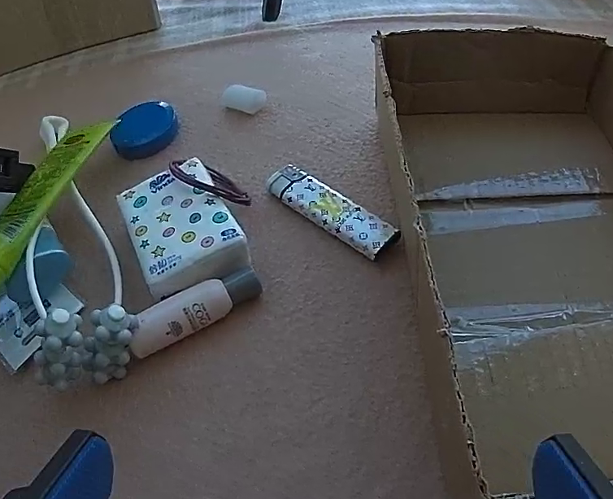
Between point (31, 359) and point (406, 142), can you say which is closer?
point (31, 359)

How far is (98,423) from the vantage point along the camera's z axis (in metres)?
0.218

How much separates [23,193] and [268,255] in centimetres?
14.5

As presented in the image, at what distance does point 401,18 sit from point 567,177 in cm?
21.4

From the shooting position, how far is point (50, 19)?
1.342 ft

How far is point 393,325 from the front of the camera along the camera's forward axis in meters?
0.234

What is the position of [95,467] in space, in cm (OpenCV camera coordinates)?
(-4.4, 4.4, 9.1)

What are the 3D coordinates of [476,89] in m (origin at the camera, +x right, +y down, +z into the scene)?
(0.107, -0.104, 0.298)

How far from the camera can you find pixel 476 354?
0.216 meters

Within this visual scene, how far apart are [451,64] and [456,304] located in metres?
0.151

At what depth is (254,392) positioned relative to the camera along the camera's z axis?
222 mm

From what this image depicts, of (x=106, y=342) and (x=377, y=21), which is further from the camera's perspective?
(x=377, y=21)

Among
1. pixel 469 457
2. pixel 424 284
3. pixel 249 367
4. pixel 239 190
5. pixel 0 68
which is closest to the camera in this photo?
pixel 469 457

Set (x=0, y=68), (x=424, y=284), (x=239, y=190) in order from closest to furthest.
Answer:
(x=424, y=284) < (x=239, y=190) < (x=0, y=68)

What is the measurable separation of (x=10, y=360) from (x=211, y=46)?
0.951 feet

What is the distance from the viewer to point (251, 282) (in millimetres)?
243

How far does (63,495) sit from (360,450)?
14.7cm

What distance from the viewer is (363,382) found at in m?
0.219

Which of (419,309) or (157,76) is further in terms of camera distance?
(157,76)

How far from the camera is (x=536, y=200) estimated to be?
0.264 metres

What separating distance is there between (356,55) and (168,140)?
15.8 cm

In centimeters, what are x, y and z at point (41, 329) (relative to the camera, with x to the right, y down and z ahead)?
(-12.2, 3.5, 20.6)

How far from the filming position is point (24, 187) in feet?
0.835
